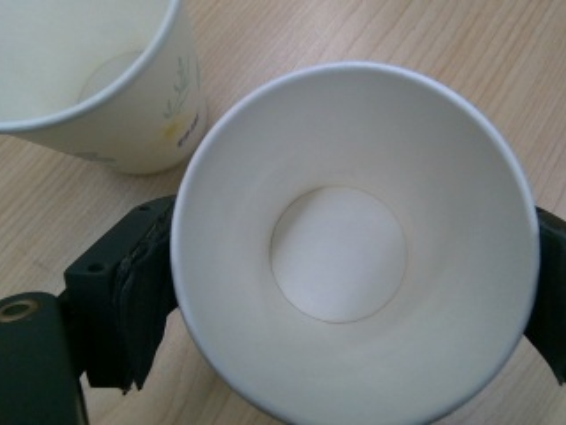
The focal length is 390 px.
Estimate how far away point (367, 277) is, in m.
0.128
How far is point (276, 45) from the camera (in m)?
0.169
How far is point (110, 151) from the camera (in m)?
0.109
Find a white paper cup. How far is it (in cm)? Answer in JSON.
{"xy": [344, 257], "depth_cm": 13.1}
